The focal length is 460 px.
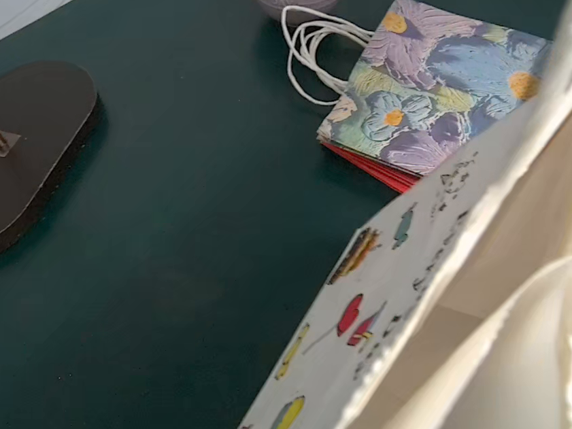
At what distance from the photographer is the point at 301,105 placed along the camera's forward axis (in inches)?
18.06

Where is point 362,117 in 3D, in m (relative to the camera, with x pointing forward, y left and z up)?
(0.410, -0.069, 0.082)

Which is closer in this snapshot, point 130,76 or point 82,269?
point 82,269

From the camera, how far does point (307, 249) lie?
373 millimetres

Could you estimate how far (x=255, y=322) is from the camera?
13.44 inches

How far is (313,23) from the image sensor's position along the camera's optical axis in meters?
0.482

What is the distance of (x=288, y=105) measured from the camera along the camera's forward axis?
0.459 m

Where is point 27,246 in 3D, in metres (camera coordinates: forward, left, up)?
(0.378, 0.211, -0.024)

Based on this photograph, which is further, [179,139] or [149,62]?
[149,62]

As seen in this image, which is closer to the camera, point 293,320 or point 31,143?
point 293,320

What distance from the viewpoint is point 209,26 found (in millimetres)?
530

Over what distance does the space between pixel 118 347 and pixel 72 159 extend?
180 millimetres

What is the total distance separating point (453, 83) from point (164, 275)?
0.304 meters

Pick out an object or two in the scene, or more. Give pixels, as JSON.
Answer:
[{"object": "bag", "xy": [464, 385]}]

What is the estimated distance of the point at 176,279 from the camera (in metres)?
0.360

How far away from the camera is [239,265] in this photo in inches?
14.42

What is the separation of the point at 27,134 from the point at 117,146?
0.254 ft

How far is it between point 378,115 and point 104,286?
0.267 meters
